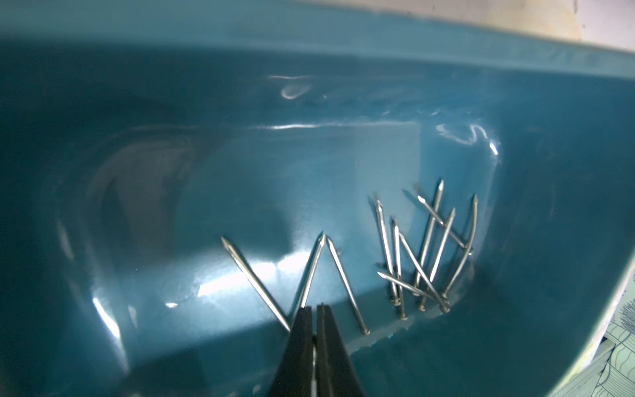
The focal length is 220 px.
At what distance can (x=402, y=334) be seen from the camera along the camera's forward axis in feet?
0.503

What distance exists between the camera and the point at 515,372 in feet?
0.426

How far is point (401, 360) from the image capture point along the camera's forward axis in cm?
14.0

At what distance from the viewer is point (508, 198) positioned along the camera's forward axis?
138mm

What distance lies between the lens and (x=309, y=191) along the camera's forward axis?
0.342 feet

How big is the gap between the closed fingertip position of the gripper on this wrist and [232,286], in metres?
0.040

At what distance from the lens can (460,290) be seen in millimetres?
165

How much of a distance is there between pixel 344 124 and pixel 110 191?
91mm

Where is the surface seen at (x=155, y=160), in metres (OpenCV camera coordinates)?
(-0.056, -0.011, 0.079)

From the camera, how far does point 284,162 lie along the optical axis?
0.314ft

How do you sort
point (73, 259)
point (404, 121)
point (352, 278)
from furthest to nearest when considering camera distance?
point (352, 278)
point (404, 121)
point (73, 259)

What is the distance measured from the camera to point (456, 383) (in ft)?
0.428

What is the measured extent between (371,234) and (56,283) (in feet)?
0.426

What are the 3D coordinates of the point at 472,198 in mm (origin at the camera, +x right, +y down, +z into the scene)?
(104, 3, 145)

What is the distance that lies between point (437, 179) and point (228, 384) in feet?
0.514

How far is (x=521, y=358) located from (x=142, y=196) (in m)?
0.213

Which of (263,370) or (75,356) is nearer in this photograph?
(75,356)

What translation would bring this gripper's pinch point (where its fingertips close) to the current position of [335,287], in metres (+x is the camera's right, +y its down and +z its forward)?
(0.012, 0.000, 0.032)

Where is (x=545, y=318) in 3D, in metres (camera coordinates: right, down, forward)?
(0.135, 0.068, 0.129)

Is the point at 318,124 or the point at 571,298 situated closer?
the point at 318,124

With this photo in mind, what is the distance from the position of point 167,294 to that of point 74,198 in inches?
1.86

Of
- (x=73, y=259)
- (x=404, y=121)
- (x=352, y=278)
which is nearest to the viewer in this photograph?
(x=73, y=259)

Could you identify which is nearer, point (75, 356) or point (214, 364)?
point (75, 356)

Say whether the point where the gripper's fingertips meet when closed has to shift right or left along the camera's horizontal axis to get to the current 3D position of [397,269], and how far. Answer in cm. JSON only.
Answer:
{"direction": "right", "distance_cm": 5.3}

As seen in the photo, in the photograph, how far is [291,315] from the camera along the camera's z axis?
0.398 feet

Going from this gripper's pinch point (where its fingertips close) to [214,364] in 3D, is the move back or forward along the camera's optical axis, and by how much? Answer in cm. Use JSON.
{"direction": "forward", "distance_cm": 1.7}
